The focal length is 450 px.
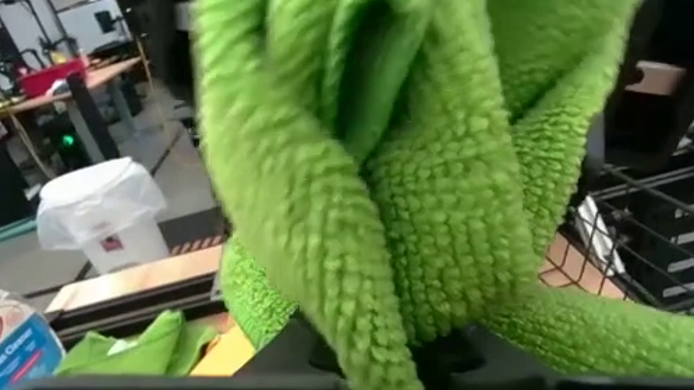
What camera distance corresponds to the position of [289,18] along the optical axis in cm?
6.5

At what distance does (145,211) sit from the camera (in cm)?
237.9

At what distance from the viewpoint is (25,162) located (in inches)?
171.66

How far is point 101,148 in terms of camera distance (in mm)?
4318

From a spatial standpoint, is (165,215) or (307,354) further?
(165,215)

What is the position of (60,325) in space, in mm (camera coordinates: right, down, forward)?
(-412, 187, 619)

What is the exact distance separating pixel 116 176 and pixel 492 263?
2.533 metres

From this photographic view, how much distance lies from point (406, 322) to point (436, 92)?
0.037 m

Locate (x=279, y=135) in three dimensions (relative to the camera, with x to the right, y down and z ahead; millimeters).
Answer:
(-10, -8, 65)

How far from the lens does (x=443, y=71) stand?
0.230ft

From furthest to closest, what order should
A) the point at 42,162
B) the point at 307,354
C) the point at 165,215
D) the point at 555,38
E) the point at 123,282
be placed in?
the point at 42,162 → the point at 165,215 → the point at 123,282 → the point at 555,38 → the point at 307,354

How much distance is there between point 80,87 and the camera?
13.850 ft

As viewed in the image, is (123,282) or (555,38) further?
(123,282)

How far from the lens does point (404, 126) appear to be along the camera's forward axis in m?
0.073

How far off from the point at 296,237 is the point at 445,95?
3.2cm

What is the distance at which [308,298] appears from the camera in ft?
0.209

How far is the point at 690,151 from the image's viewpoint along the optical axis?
62.0cm

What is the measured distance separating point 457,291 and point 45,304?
3.238 m

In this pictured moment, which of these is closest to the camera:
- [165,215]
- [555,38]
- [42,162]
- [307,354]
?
[307,354]

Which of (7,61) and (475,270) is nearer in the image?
(475,270)

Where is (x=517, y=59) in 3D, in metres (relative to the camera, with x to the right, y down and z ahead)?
(0.034, -0.027, 0.092)

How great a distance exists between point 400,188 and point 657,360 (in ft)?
0.184

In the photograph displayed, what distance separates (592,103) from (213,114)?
73 mm
